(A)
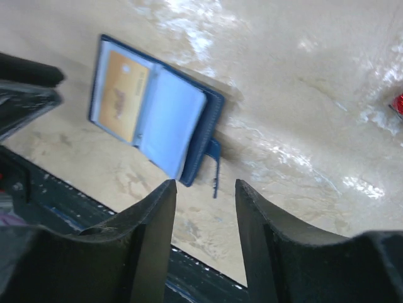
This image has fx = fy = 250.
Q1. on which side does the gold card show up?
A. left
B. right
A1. A

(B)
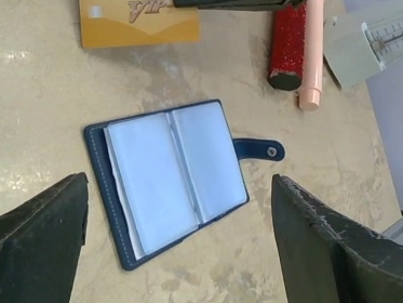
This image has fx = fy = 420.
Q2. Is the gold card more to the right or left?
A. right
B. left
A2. B

